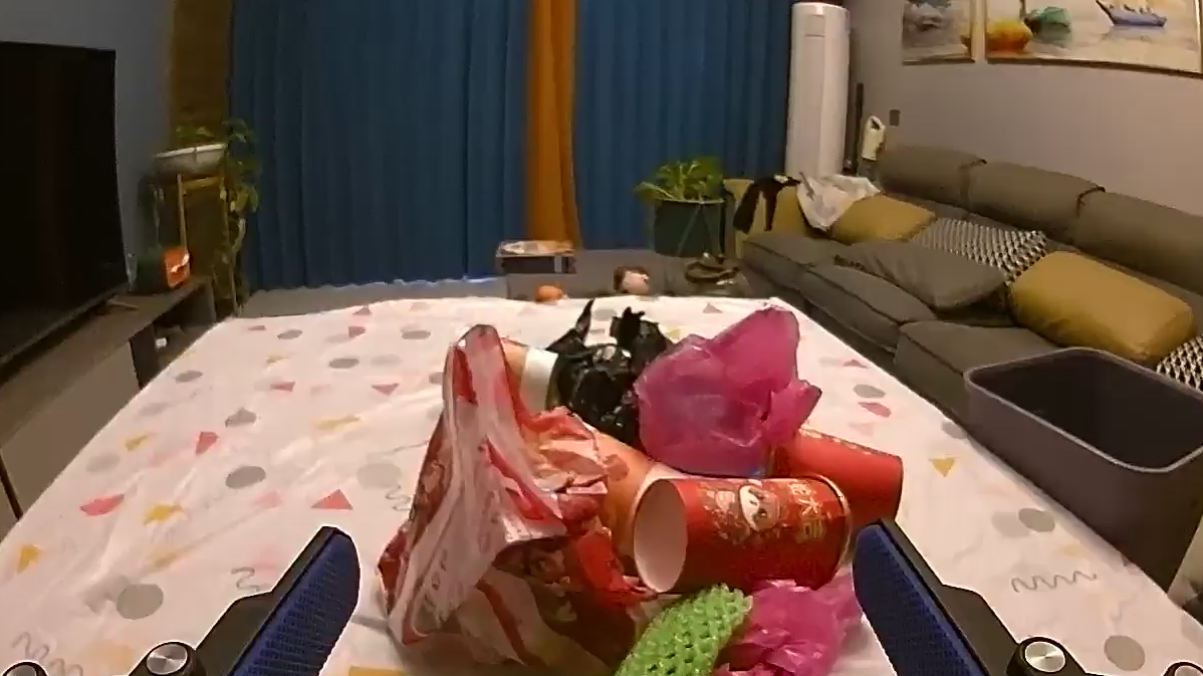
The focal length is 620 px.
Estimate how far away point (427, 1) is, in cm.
278.0
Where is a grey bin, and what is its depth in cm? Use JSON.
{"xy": [1124, 445], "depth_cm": 46.0}
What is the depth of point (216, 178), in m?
1.927
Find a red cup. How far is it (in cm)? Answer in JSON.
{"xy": [867, 477], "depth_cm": 32.5}
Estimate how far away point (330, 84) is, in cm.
282.0
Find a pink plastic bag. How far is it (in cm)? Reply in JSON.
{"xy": [722, 400], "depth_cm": 33.4}
